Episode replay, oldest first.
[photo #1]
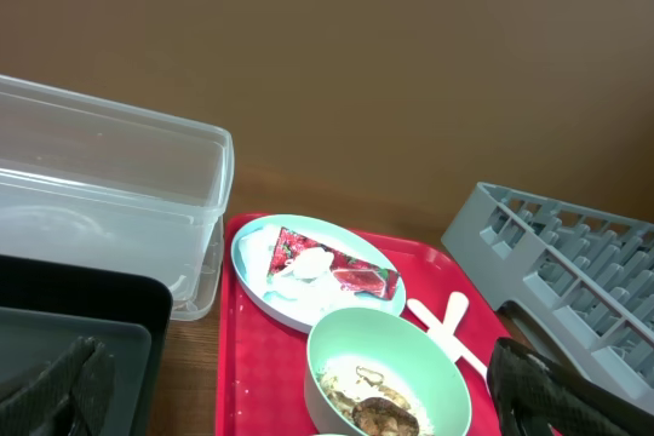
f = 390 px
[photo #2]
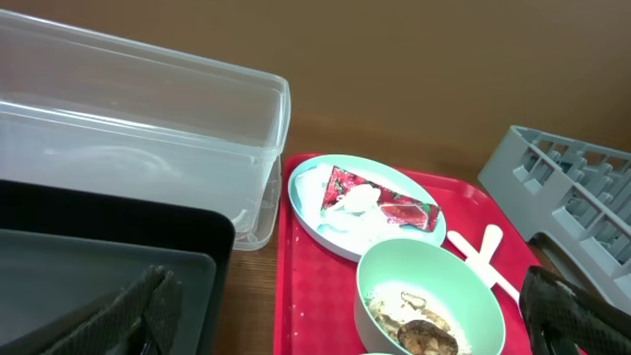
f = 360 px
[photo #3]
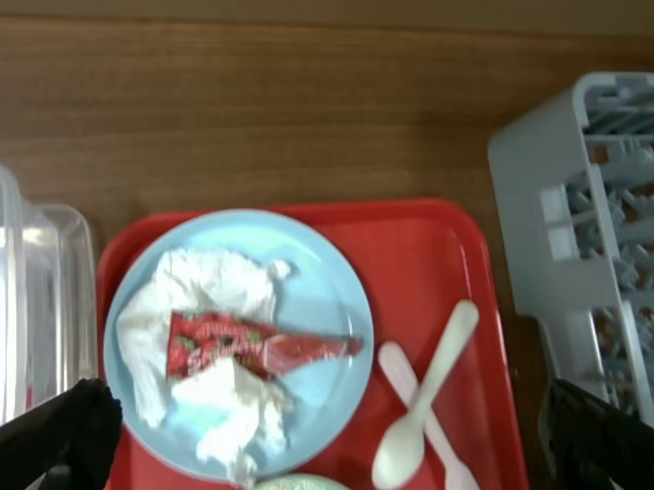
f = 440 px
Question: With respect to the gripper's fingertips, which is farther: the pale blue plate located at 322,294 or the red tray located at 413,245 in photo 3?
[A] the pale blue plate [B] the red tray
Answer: [B] the red tray

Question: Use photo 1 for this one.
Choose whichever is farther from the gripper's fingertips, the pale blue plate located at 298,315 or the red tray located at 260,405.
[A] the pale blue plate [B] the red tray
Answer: [A] the pale blue plate

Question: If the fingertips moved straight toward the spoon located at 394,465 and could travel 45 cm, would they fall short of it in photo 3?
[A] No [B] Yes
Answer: [A] No

